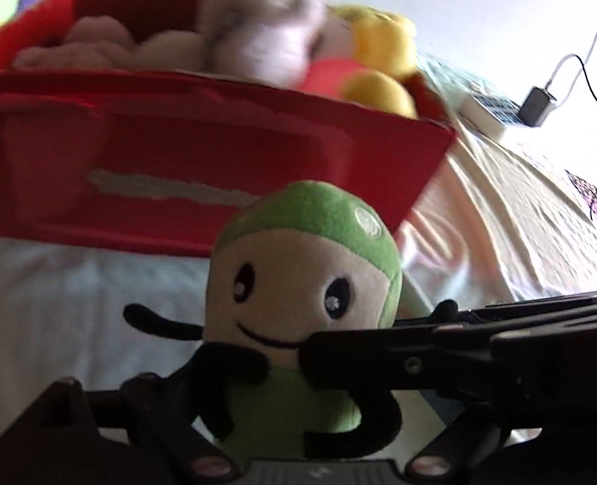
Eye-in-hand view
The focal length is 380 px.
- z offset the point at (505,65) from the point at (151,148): 50.2 centimeters.
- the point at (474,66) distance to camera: 67.9 centimeters.
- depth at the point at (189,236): 21.5 centimeters.
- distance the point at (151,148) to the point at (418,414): 20.7 centimeters.
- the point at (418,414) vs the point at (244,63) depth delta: 3.4 centimeters.
